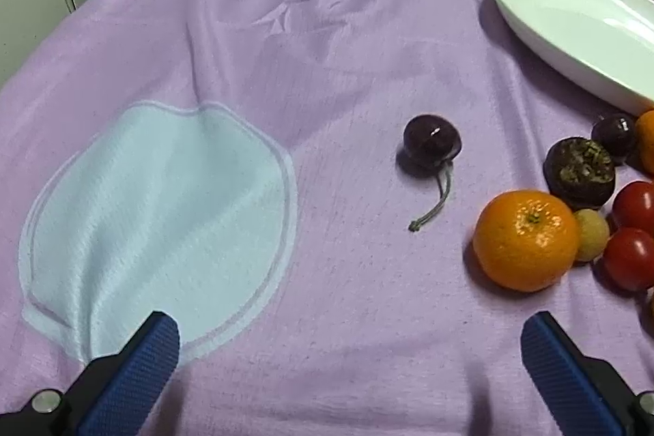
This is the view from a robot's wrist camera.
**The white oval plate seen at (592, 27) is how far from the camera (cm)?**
around 32.3 centimetres

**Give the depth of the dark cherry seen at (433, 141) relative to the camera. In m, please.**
around 0.193 metres

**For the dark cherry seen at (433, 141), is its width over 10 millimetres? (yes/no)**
yes

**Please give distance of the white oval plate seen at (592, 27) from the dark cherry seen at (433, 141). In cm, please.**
around 26.4 centimetres

